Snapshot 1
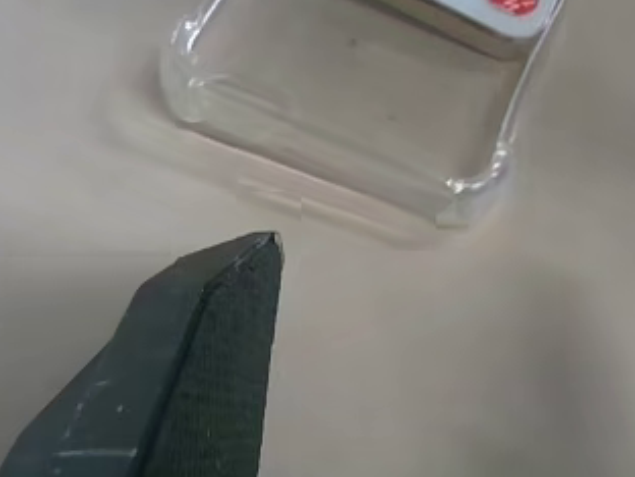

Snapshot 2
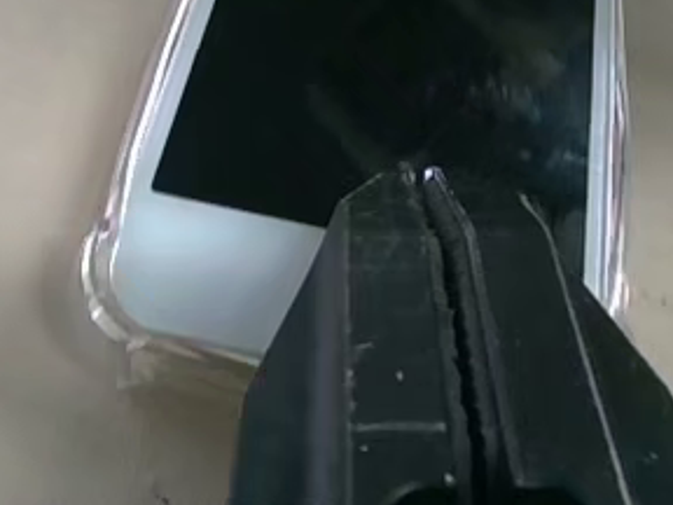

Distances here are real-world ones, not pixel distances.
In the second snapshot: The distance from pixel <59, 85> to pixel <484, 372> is 77 millimetres.
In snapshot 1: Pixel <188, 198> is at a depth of 124 millimetres.
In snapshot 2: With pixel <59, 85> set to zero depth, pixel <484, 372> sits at -54 millimetres.
